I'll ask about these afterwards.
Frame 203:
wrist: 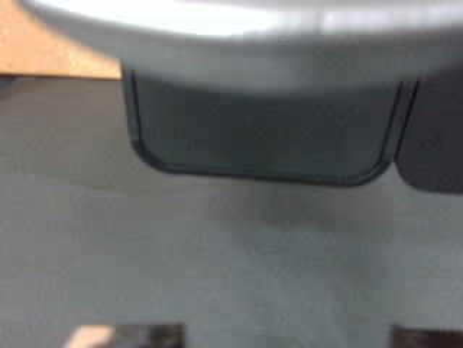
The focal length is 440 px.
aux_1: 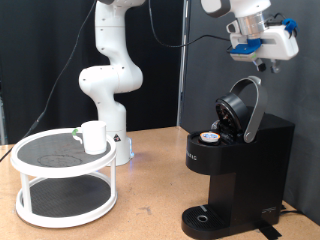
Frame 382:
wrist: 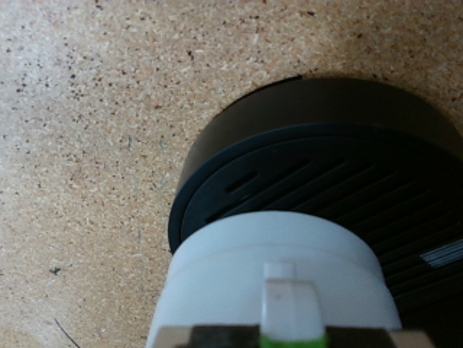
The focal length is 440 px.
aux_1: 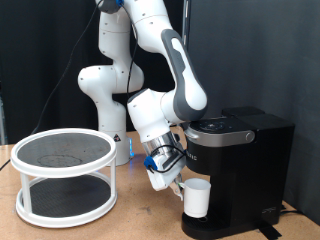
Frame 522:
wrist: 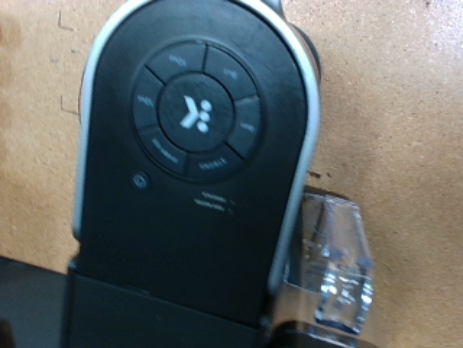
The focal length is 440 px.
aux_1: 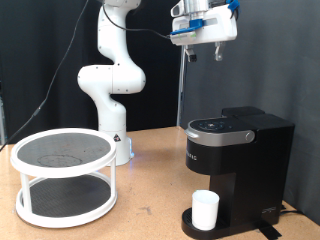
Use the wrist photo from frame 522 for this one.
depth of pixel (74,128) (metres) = 0.570
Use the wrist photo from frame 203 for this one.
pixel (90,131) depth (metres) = 0.433
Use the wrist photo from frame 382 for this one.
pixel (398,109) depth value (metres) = 0.139
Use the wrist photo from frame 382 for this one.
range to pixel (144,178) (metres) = 0.193
